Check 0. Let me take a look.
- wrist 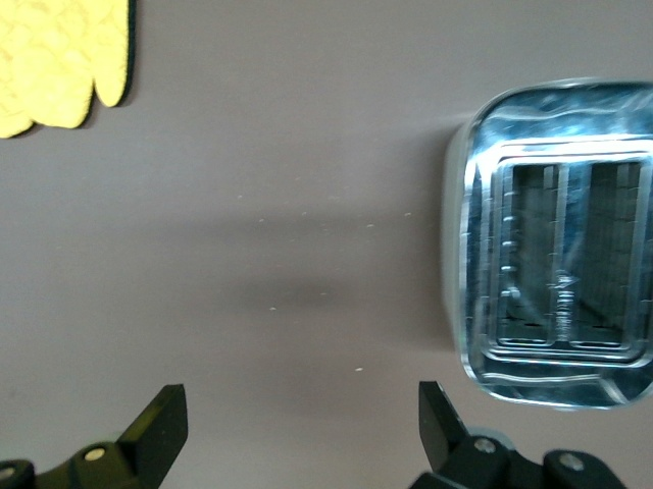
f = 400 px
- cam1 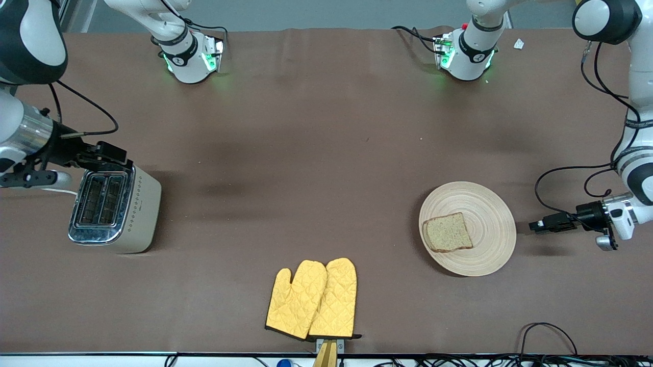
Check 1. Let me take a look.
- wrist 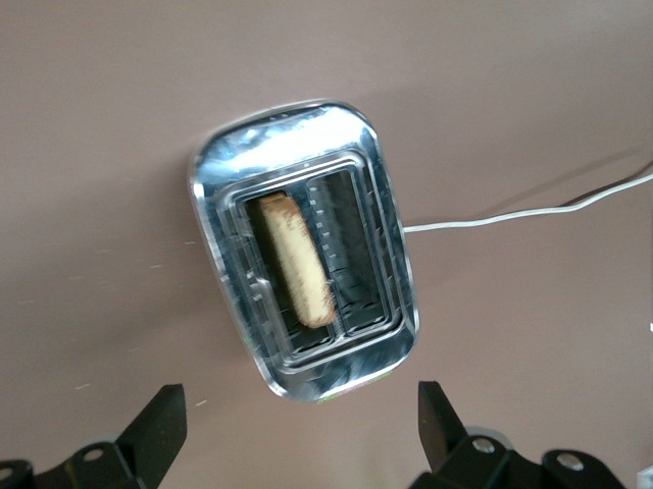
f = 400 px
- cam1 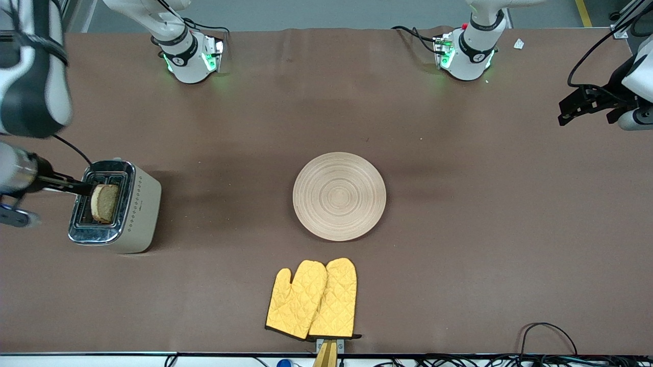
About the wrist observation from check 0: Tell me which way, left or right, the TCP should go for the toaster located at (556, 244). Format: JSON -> {"estimate": "right"}
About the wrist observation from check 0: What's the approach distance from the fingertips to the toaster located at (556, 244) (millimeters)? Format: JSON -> {"estimate_mm": 134}
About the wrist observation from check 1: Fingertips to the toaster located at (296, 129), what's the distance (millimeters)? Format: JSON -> {"estimate_mm": 196}
